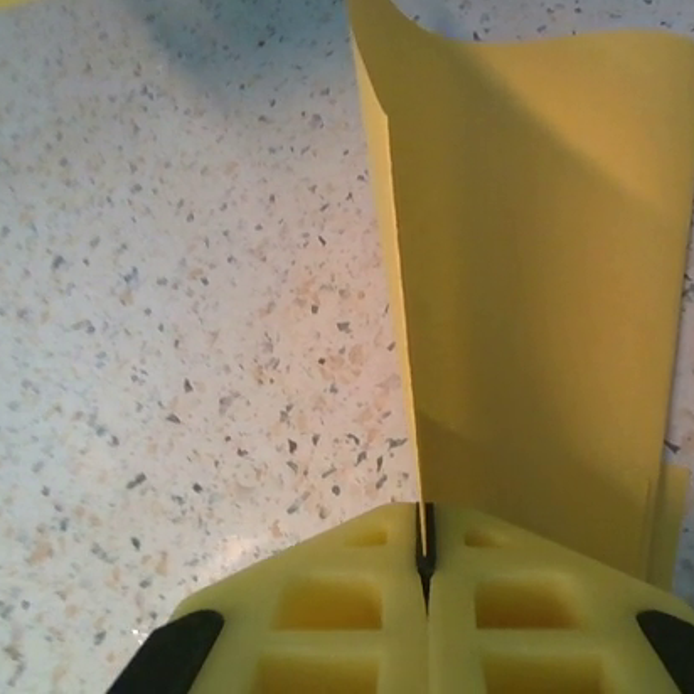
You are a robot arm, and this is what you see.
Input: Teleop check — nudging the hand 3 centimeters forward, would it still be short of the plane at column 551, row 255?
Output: Yes.
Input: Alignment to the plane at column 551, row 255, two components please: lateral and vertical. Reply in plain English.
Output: Adjust 2.5 centimeters to the right and 2.2 centimeters up.
